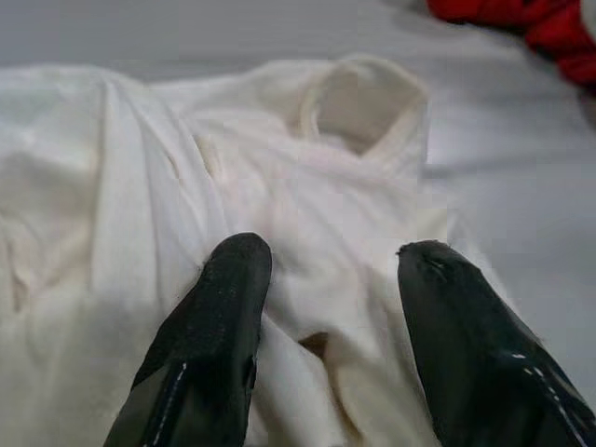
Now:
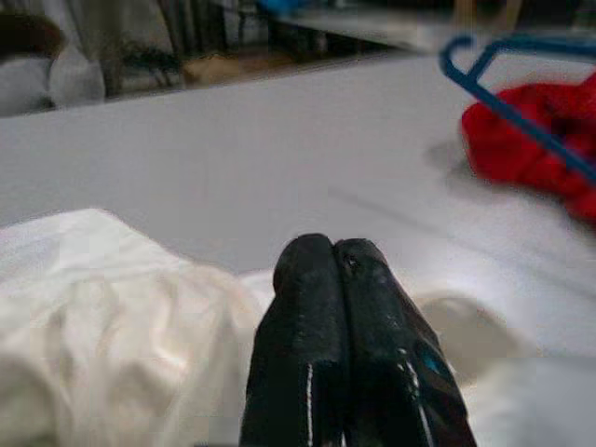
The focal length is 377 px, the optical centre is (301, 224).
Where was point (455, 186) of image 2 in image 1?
[406, 23]
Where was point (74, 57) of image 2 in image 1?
out of view
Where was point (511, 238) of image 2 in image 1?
[468, 75]
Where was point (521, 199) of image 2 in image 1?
[479, 33]
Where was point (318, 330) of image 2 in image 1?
on the gripper
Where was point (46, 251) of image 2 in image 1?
out of view
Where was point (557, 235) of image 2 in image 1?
[516, 68]
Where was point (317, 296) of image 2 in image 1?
on the gripper
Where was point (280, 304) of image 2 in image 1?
on the gripper
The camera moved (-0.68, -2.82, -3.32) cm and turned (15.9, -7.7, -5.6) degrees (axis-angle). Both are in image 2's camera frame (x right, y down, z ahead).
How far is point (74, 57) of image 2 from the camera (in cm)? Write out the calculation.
Same point in image 1: out of view, so can't triangulate
Estimated depth: about 109.2 cm
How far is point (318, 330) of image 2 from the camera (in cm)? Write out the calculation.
Same point in image 1: it moves with the camera, so can't triangulate
Estimated depth: about 6.2 cm
